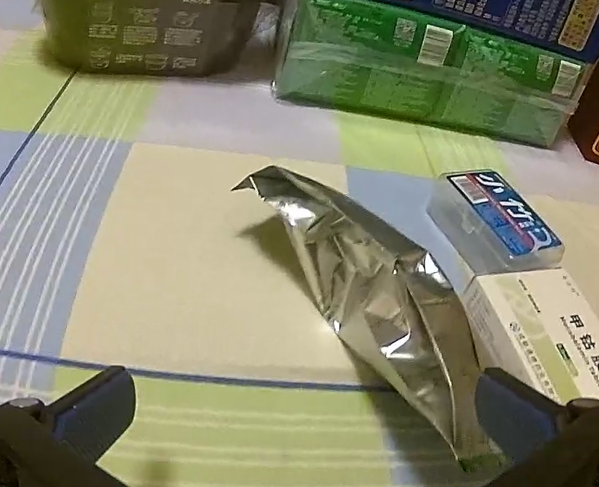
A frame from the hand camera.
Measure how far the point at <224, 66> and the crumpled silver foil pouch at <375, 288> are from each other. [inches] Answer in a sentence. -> The Euclidean distance from the point at <224, 66> to the crumpled silver foil pouch at <375, 288> measures 11.0 inches.
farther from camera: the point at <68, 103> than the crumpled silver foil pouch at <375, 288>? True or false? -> True.
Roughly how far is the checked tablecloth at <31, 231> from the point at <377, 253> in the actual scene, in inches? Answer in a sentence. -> The straight-line distance between the checked tablecloth at <31, 231> and the point at <377, 253> is 7.2 inches.
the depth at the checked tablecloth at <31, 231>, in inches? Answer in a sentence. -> The distance from the camera to the checked tablecloth at <31, 231> is 10.4 inches.
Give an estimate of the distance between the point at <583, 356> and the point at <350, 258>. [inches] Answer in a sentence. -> From the point at <583, 356> to the point at <350, 258> it is 5.4 inches.
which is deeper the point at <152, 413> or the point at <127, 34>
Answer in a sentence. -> Of the point at <152, 413> and the point at <127, 34>, the one with the larger depth is the point at <127, 34>.
